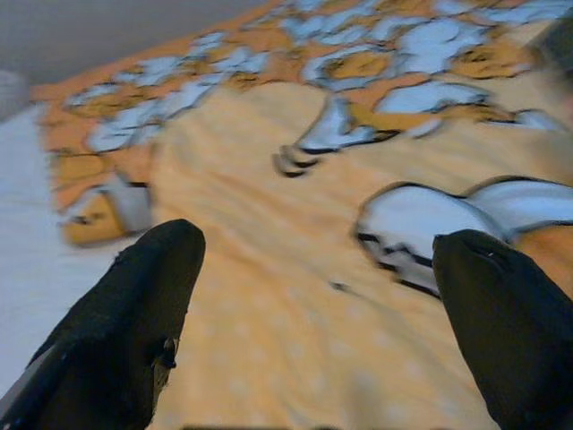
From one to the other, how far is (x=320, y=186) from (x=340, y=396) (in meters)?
0.174

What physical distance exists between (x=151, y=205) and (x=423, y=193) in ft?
0.908

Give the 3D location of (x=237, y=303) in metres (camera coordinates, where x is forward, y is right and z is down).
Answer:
(0.274, -0.040, 0.064)

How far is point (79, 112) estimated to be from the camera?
751 mm

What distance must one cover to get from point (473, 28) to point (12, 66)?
107.8 centimetres

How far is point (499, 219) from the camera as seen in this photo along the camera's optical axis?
0.878ft

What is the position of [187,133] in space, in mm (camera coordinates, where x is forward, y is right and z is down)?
(390, -111, -92)

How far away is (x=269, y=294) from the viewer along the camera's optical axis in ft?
0.897

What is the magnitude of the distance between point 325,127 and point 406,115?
0.331ft

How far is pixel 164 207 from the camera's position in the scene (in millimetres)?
352

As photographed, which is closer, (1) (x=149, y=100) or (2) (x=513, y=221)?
(2) (x=513, y=221)

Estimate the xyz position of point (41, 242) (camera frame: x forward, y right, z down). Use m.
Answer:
(0.439, -0.305, 0.029)

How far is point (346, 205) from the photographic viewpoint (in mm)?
310

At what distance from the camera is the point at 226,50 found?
33.38 inches

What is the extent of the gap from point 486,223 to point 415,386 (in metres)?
0.127

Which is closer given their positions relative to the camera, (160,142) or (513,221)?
(513,221)

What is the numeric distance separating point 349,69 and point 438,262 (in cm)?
58.3

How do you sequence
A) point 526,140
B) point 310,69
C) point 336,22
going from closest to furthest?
point 526,140 → point 310,69 → point 336,22

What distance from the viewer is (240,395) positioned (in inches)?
9.01

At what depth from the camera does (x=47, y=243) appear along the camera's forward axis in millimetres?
435

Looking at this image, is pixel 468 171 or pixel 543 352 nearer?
pixel 543 352

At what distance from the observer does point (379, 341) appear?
0.236 meters

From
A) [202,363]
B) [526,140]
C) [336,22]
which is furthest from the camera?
[336,22]
